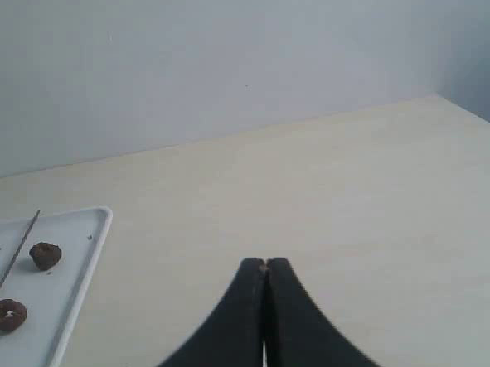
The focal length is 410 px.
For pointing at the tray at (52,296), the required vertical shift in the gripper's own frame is down.
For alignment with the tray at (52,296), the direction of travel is left.
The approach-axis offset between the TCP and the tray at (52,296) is 23 centimetres.
